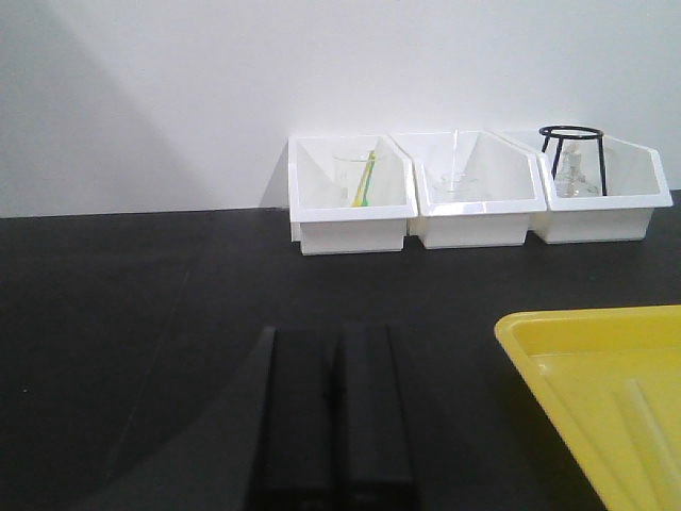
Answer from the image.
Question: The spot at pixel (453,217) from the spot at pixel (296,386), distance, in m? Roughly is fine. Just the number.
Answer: 0.59

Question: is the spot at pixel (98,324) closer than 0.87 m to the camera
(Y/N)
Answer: Y

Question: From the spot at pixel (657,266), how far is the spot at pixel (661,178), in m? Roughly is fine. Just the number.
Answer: 0.12

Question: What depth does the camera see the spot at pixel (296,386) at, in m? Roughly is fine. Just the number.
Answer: 0.09

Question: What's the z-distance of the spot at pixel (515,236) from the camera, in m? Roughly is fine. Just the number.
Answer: 0.68

